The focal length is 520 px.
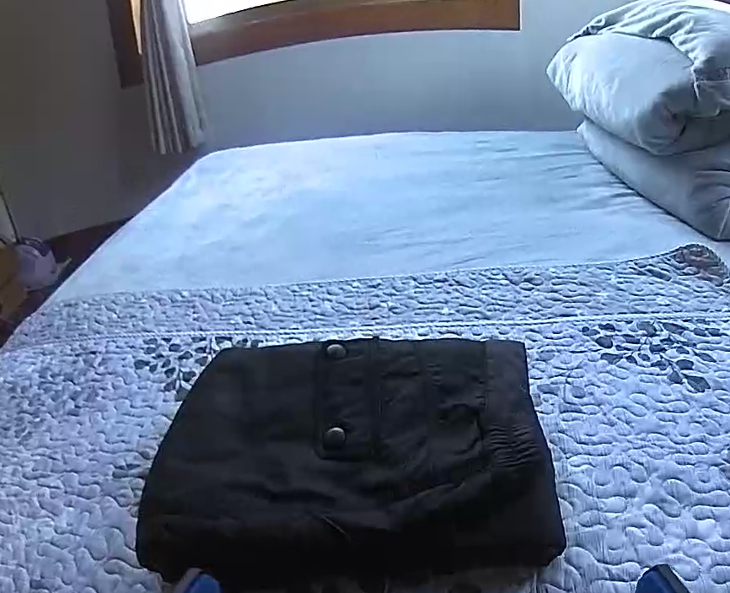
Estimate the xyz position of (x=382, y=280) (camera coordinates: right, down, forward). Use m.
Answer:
(0.026, -0.025, 0.789)

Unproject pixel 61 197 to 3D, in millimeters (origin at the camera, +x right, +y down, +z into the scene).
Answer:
(-1569, -600, 2339)

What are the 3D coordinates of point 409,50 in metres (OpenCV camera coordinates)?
(0.141, -0.987, 1.884)

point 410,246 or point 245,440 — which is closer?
point 245,440

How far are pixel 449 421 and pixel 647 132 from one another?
2.676ft

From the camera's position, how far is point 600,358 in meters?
0.55

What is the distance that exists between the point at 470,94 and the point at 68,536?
1.95 m

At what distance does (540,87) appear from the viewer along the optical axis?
6.113 feet

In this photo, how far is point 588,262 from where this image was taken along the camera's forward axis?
75.8cm

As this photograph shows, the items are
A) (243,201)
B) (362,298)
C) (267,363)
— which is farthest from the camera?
(243,201)

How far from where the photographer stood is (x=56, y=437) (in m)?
0.55

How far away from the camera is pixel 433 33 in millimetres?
1843

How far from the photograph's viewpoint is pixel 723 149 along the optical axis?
2.644 ft

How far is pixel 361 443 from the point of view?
1.243 ft

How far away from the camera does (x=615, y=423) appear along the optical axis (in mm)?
449

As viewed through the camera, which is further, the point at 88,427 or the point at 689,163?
the point at 689,163

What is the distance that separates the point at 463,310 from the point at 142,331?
475mm

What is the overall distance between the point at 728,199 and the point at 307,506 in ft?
2.96

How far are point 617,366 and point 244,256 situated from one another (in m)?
0.67

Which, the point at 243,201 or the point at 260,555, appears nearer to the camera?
the point at 260,555

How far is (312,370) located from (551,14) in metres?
1.92

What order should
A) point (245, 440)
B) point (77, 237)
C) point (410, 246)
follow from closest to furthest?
point (245, 440)
point (410, 246)
point (77, 237)

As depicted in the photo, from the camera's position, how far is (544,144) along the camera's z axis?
1.33m
